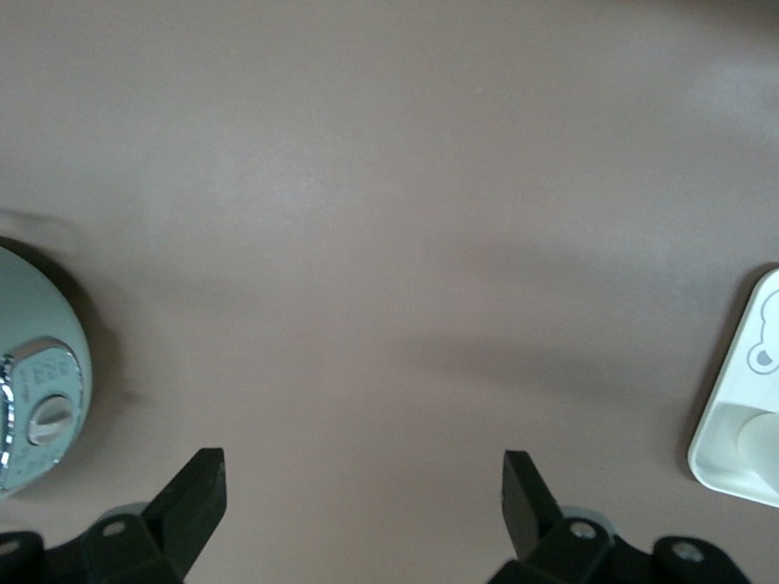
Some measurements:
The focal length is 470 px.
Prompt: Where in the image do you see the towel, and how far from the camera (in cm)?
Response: No towel in this image

